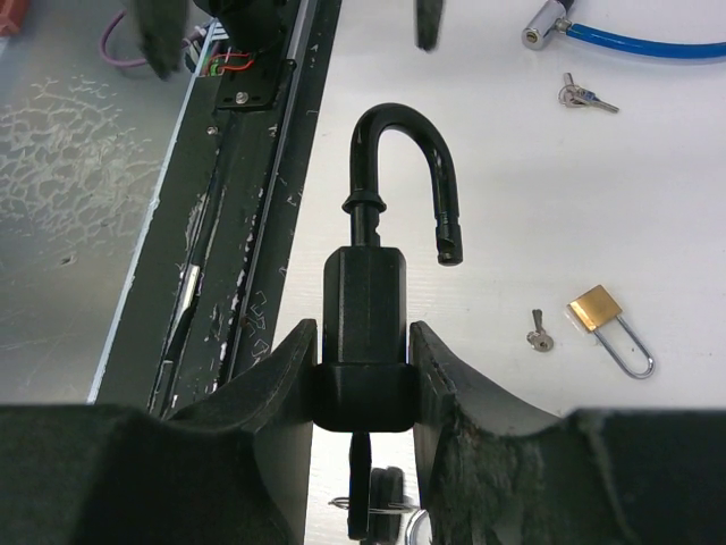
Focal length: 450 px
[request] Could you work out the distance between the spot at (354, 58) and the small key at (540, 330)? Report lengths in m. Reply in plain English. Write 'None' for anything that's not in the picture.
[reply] Straight-line distance, the spot at (354, 58) to the small key at (540, 330): 0.35 meters.
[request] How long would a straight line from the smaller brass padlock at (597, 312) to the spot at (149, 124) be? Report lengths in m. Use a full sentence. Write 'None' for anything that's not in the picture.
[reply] distance from the smaller brass padlock at (597, 312) to the spot at (149, 124) is roughly 0.51 meters
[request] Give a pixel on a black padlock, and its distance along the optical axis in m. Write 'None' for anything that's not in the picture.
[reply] (364, 307), 0.12 meters
